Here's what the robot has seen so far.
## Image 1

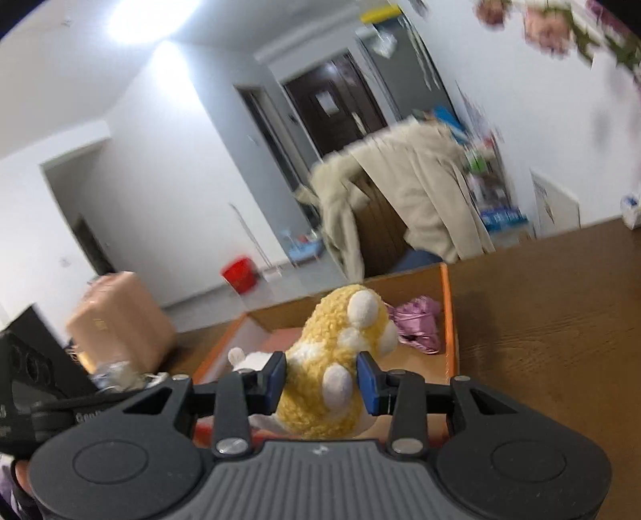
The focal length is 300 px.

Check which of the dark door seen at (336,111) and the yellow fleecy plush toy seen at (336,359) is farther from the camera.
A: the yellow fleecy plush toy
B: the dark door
B

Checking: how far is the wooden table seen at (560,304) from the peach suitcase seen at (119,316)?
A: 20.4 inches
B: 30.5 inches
B

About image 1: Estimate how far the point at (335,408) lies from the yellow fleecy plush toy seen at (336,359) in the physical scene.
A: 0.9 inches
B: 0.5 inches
A

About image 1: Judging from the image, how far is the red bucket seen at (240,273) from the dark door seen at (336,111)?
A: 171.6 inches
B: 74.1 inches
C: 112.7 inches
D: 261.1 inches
C

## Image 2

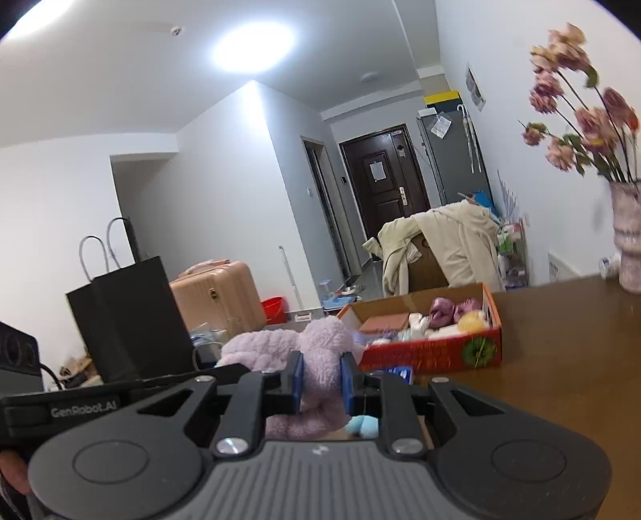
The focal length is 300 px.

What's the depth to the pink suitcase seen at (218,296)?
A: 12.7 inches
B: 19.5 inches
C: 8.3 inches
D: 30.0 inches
D

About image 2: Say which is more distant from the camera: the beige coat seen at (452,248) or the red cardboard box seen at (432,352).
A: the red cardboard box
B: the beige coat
B

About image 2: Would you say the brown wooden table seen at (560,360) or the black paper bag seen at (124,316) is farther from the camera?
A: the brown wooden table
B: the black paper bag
B

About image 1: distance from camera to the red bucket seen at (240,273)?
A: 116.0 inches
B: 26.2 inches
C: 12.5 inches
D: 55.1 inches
A

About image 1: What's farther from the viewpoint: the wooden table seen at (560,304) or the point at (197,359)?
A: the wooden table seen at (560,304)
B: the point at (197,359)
B

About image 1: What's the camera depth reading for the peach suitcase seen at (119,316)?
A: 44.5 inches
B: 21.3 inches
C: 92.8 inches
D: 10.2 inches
B

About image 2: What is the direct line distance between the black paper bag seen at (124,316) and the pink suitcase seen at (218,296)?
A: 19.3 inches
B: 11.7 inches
B

